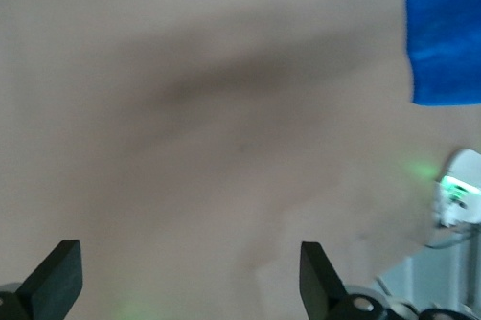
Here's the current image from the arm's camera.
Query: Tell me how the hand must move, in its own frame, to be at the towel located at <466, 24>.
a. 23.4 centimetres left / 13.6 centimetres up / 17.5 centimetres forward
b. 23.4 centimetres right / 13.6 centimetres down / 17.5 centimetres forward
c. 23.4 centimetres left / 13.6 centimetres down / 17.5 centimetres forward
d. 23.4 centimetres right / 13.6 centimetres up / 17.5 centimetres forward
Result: d.
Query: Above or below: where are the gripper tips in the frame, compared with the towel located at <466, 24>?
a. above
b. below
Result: b.
